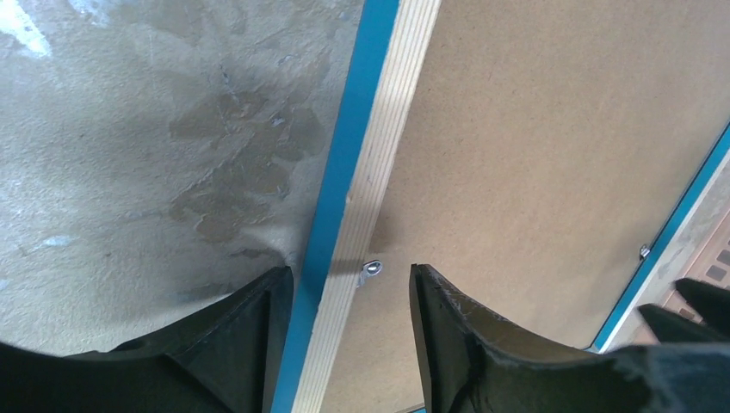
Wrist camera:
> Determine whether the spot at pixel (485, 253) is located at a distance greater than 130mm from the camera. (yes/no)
Yes
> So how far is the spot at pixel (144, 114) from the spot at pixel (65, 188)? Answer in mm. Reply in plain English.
Roughly 30mm.
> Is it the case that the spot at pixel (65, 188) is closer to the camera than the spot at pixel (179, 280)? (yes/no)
Yes
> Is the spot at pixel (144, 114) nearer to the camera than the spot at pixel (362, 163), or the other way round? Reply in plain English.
The spot at pixel (144, 114) is closer to the camera.
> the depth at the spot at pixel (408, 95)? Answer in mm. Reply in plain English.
131mm, roughly.
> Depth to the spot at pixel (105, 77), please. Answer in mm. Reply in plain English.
The depth is 94mm.
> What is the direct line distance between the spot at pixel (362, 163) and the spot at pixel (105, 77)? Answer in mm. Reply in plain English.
Around 79mm.
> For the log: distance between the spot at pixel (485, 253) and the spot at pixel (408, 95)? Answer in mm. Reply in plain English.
Estimated: 111mm.
